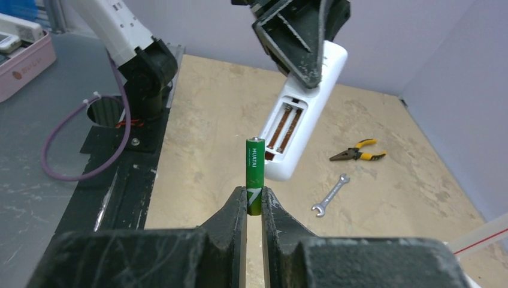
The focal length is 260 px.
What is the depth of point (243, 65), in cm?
75.0
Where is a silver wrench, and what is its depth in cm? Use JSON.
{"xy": [320, 206], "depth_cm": 48.1}
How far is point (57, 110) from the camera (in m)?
0.476
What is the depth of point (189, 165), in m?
0.471
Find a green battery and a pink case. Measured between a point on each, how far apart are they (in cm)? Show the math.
Green battery: pixel (254, 163), depth ≈ 14.0 cm
Pink case: pixel (20, 69), depth ≈ 47.2 cm
Offset across the image ≈ 46.1 cm
Depth offset = 47.2 - 14.0 = 33.2 cm
Straight-line distance = √(offset across the image² + depth offset²) = √(46.1² + 33.2²) = 56.8 cm
